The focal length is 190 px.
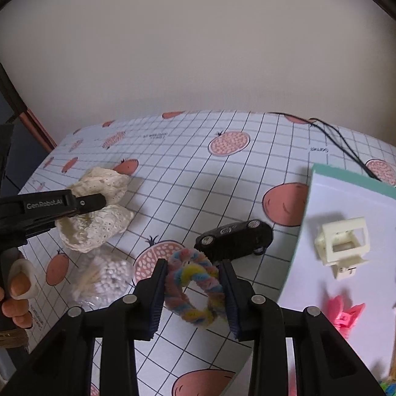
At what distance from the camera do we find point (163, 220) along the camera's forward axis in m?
0.231

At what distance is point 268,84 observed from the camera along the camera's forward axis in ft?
1.097

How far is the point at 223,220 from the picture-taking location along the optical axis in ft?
0.681

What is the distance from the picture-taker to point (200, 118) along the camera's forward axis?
374 mm

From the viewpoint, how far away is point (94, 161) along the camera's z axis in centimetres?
40.9

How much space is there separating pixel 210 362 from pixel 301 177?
231 millimetres

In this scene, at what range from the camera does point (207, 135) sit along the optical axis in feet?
1.072

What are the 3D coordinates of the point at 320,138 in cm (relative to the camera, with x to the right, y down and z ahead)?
(19.8, -10.0, 24.8)

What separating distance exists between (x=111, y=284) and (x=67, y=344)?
14.4cm

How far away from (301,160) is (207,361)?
0.264 meters

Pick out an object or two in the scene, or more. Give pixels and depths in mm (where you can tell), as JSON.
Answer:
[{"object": "pastel fuzzy ring", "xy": [191, 283]}, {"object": "pomegranate-print tablecloth", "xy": [188, 183], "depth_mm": 261}, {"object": "black cable", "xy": [352, 156]}, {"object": "lace cloth", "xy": [100, 225]}, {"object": "pink hair clip", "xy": [344, 314]}, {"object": "black toy car", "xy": [234, 239], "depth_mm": 159}]

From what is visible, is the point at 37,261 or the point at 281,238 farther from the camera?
the point at 37,261

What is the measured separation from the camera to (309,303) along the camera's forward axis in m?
0.124

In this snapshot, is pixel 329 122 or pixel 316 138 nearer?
pixel 316 138

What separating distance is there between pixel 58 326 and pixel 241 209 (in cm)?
20.0

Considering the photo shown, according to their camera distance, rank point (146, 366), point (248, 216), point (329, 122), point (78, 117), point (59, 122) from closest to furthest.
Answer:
point (146, 366)
point (248, 216)
point (329, 122)
point (78, 117)
point (59, 122)

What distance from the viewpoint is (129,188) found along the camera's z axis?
0.962 ft

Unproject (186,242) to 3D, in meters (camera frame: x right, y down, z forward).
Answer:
(-0.013, 0.049, 0.203)
